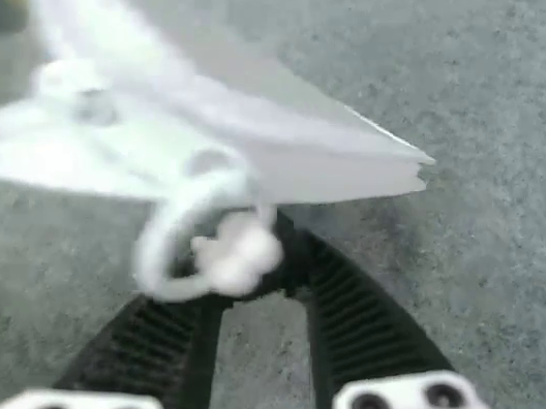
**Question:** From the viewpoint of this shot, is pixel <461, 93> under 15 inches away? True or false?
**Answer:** True

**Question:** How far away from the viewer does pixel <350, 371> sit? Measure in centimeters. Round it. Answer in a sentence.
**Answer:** Pixel <350, 371> sits 9 centimeters from the camera.

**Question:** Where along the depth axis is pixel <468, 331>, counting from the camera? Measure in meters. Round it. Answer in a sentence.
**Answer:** From where the picture was taken, pixel <468, 331> is about 0.26 meters away.

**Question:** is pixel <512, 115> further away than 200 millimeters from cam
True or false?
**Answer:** True

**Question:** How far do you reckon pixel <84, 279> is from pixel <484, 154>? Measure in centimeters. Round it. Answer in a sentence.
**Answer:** The vector from pixel <84, 279> to pixel <484, 154> has a length of 23 centimeters.

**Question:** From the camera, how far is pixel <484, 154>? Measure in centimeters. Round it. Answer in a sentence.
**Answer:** Measured from the camera, pixel <484, 154> is 28 centimeters away.

